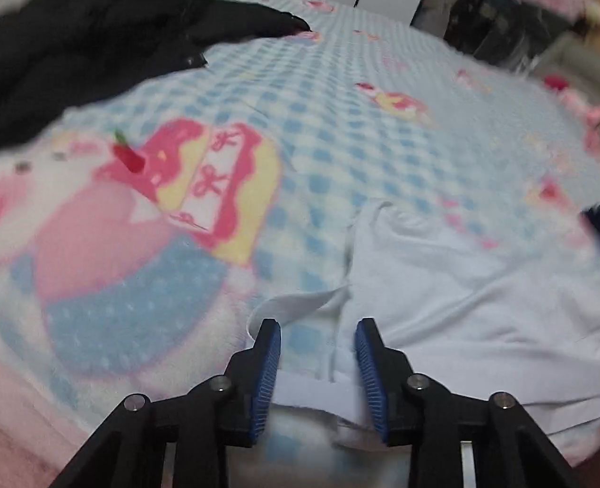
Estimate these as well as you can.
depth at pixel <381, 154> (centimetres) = 23.9
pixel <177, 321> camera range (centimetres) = 9.5
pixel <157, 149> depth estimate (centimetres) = 17.8
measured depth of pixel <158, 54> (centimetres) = 25.7
